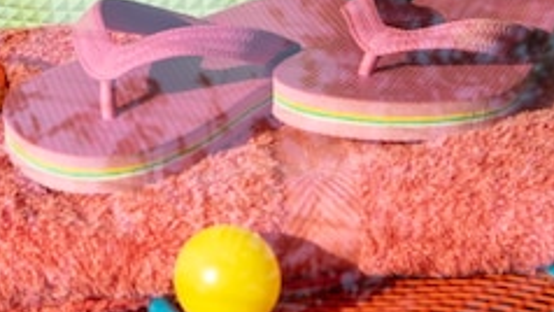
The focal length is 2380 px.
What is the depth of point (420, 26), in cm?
127.2
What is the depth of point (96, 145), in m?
1.22
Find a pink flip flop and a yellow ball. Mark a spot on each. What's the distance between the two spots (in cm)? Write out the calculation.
Pink flip flop: pixel (157, 89), depth ~ 124.6 cm
Yellow ball: pixel (226, 278), depth ~ 114.3 cm
Difference across the image ~ 8.9 cm
Depth difference = 124.6 - 114.3 = 10.3 cm
Distance = sqrt(difference across the image**2 + depth difference**2) = sqrt(8.9**2 + 10.3**2) = 13.6 cm
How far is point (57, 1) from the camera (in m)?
1.36
